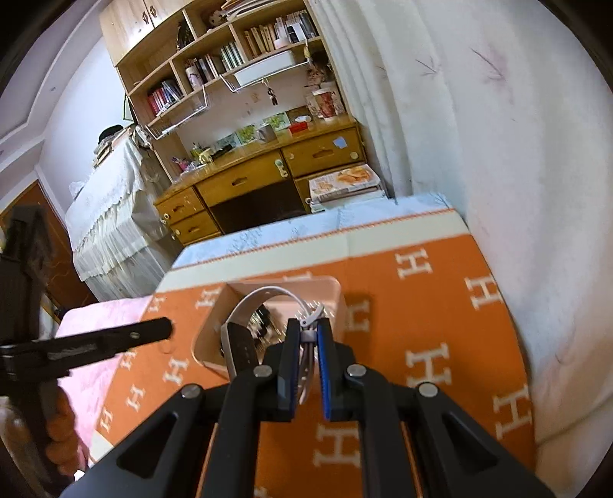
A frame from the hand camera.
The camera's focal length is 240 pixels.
**From the camera, how far is the tray at (x=337, y=299) (inches)?**
9.8 in

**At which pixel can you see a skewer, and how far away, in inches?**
I can't spot any skewer.

